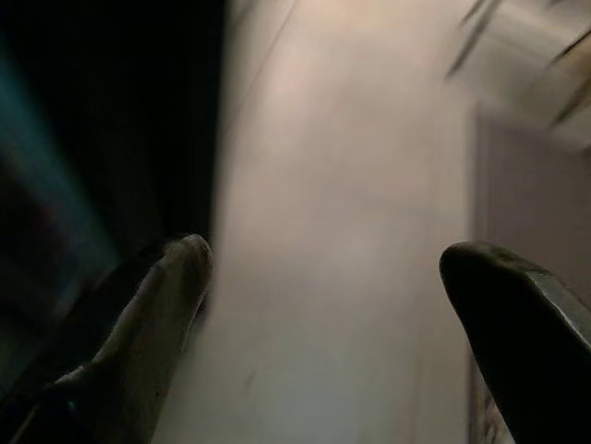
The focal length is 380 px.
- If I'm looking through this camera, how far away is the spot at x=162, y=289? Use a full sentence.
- From where the picture was taken, the spot at x=162, y=289 is about 2.9 inches away.
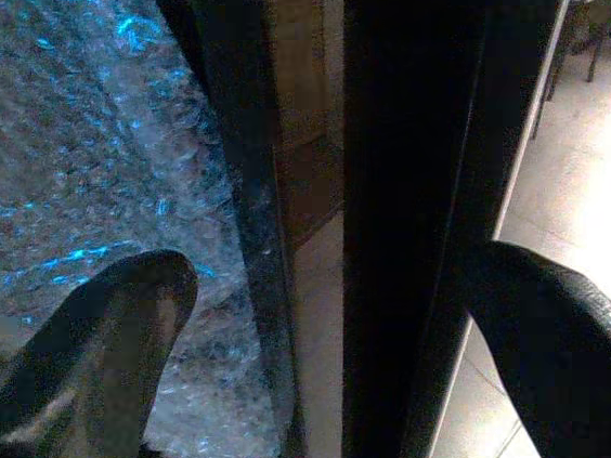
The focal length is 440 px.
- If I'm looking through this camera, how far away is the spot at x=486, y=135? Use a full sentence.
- From where the picture was taken, the spot at x=486, y=135 is about 4.0 inches away.
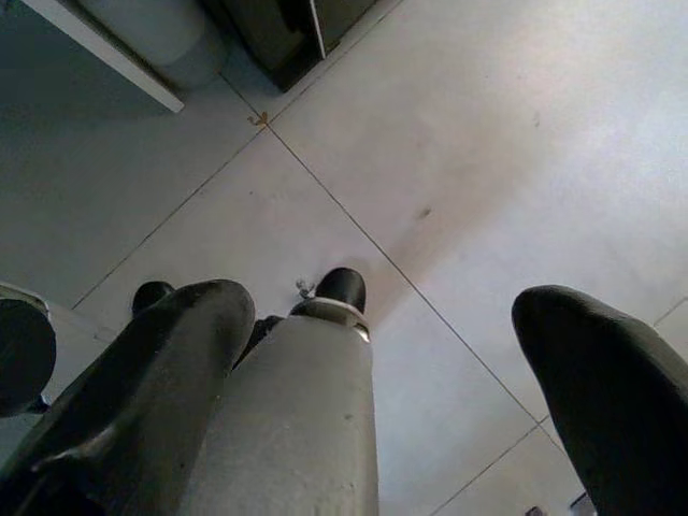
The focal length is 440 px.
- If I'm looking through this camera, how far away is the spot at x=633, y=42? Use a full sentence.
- From where the picture was taken, the spot at x=633, y=42 is about 22.9 inches away.
